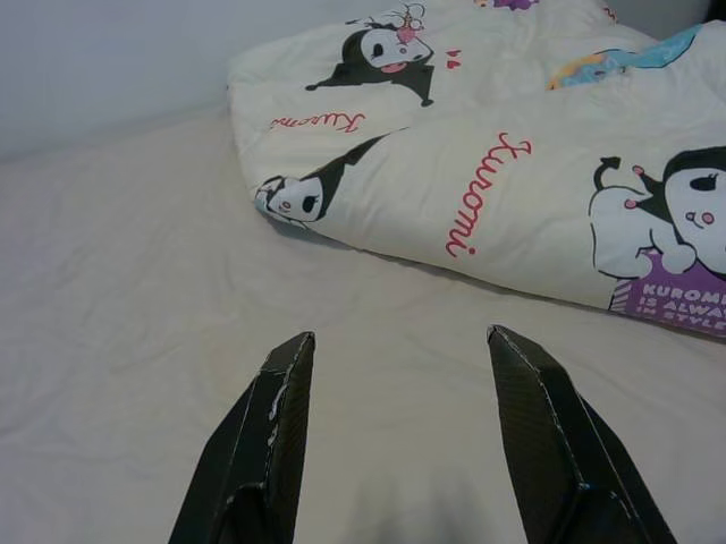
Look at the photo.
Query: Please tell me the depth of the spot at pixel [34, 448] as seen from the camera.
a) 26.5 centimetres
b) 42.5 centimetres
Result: b
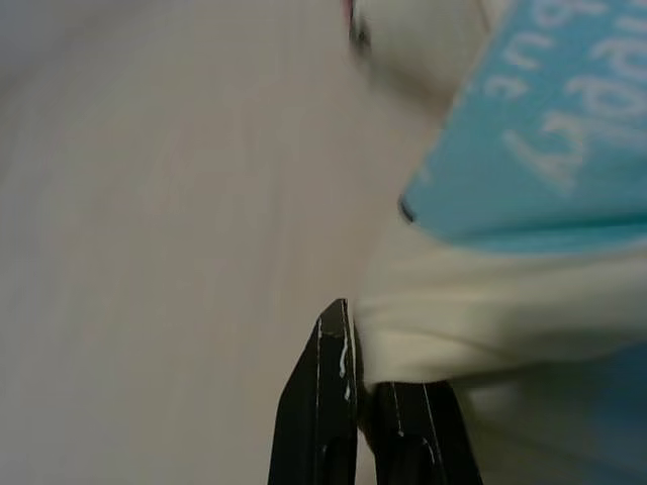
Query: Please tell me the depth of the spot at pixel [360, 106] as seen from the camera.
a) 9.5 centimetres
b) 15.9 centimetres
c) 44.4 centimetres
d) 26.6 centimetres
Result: d
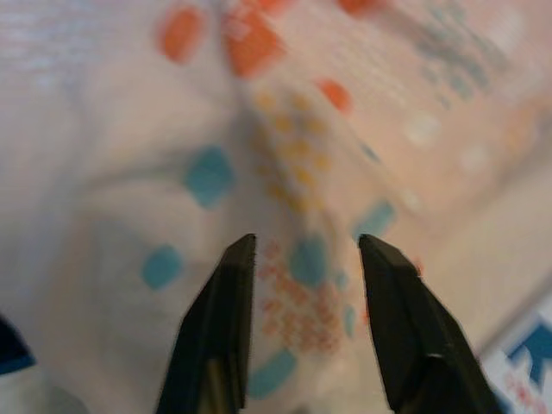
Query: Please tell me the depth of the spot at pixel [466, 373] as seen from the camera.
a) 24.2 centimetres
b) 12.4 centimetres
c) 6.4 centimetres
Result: c
